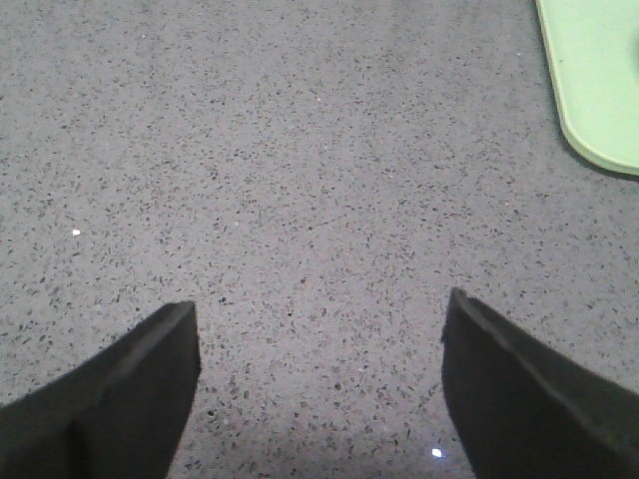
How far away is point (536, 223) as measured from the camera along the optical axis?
284 millimetres

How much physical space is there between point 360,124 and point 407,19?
5.26 inches

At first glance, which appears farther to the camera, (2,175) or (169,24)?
(169,24)

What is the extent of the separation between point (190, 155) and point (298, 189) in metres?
0.067

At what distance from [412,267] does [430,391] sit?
64mm

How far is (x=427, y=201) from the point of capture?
0.938ft

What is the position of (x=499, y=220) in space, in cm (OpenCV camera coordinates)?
(10.3, 0.2, 28.3)

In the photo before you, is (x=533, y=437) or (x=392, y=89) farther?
(x=392, y=89)

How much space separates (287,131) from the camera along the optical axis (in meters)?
0.308

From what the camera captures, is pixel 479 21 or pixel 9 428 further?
pixel 479 21

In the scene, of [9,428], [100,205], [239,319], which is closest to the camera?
[9,428]

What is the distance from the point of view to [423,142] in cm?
31.5

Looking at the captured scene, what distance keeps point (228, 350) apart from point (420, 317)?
3.69 inches

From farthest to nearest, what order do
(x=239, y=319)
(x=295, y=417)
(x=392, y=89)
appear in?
(x=392, y=89) → (x=239, y=319) → (x=295, y=417)

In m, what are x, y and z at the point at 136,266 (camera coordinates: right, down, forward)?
(-0.091, 0.024, 0.243)

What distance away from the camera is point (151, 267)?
0.797 ft

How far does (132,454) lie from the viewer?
0.081 metres

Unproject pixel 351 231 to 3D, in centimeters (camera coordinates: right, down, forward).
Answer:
(1.7, 0.7, 26.8)

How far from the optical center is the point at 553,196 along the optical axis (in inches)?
11.73

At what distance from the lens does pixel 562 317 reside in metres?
0.249

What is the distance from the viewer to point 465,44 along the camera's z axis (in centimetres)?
38.4

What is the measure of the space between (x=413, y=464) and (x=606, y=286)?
0.475 ft

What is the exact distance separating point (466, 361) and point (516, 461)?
0.022 meters
